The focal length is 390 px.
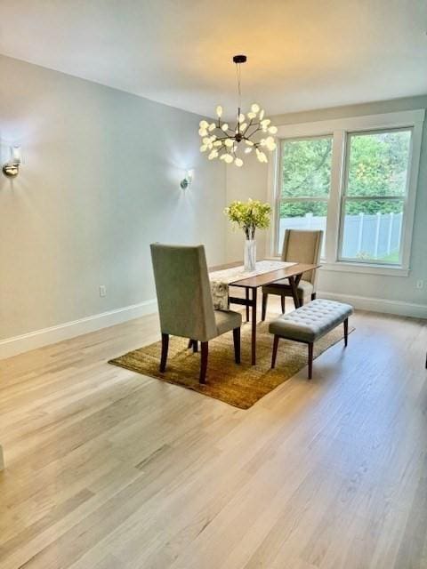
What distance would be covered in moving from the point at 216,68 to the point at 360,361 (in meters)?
2.88

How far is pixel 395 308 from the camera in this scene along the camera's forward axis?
4.95 metres

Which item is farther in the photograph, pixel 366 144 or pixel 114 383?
pixel 366 144

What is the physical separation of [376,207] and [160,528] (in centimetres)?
455

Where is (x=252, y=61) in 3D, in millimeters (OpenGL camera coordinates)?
(327, 1886, -3328)

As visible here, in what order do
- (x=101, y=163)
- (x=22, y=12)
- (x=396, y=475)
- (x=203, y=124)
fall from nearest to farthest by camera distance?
1. (x=396, y=475)
2. (x=22, y=12)
3. (x=203, y=124)
4. (x=101, y=163)

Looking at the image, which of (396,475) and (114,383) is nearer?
(396,475)

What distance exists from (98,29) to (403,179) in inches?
148

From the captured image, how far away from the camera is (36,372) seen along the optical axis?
10.4ft

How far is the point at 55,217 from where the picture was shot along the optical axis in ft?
12.4

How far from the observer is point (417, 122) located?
4.51 m

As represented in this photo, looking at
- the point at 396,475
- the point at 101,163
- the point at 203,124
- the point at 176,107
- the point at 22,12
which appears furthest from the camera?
the point at 176,107

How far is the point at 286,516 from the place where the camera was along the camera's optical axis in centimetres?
171

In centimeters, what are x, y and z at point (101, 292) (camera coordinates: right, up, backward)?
(-123, -9, -433)

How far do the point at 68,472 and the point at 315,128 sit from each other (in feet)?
16.0

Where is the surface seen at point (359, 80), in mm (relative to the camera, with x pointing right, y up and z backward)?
(1446, 2018, -3887)

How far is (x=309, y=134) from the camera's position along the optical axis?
5.30 metres

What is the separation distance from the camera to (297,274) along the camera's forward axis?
387 cm

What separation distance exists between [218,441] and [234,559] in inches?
30.9

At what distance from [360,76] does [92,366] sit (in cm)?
364

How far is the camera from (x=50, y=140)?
3.64 metres

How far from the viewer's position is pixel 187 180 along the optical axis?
5289 mm
